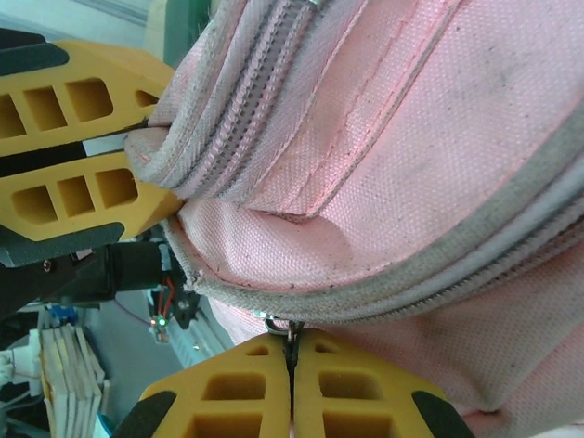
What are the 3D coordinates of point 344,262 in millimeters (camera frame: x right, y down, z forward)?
(9, 8, 65)

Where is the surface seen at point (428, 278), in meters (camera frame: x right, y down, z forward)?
(0.023, 0.010, 0.062)

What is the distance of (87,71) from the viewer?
0.313ft

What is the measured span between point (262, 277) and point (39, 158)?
0.082 metres

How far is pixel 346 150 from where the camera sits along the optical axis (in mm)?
68

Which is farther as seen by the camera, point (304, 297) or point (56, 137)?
point (56, 137)

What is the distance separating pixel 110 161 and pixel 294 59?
65 mm

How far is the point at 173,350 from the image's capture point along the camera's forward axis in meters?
0.476

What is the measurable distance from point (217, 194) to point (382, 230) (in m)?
0.035

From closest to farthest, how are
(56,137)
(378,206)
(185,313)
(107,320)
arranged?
1. (378,206)
2. (56,137)
3. (185,313)
4. (107,320)

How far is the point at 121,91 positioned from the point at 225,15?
50 millimetres

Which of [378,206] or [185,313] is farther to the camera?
[185,313]

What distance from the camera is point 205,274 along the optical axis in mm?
86

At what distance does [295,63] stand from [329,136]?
1.5 cm

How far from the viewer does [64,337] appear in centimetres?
76.4

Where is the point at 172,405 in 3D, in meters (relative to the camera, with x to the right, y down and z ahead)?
(-0.020, 0.030, 0.059)

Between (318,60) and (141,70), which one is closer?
(318,60)

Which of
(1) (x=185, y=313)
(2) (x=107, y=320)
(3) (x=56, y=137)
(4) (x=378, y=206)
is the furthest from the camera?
(2) (x=107, y=320)

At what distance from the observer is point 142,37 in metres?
0.630

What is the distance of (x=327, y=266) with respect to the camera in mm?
66

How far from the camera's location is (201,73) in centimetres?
6.3

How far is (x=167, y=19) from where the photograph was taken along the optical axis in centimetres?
44.2

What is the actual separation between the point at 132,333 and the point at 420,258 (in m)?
0.638
